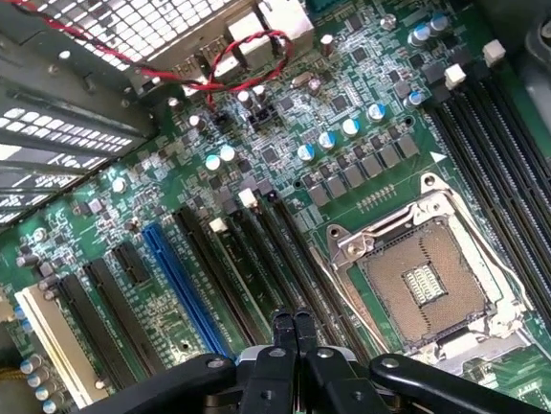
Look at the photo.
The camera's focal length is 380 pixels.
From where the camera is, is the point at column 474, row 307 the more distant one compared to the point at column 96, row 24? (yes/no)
yes
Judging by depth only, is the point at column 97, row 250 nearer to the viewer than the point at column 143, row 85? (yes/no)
no
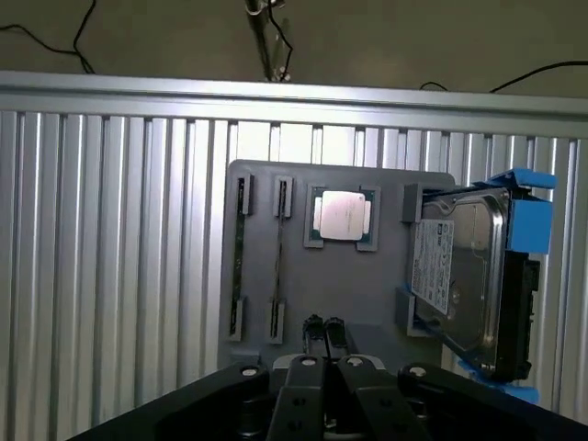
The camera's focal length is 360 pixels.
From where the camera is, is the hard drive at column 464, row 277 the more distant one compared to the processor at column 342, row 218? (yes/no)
no
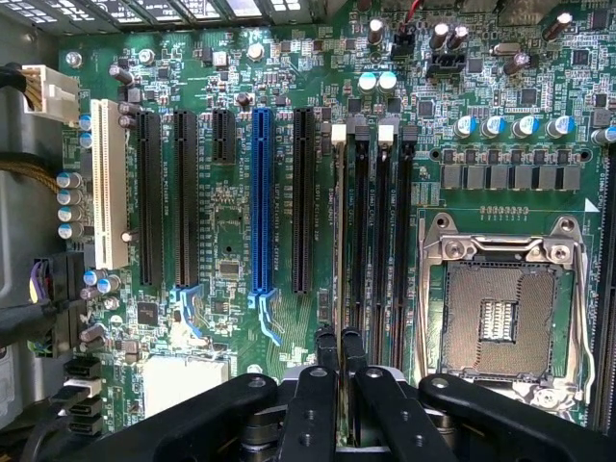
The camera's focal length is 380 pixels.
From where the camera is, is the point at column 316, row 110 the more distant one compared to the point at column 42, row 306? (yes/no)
yes
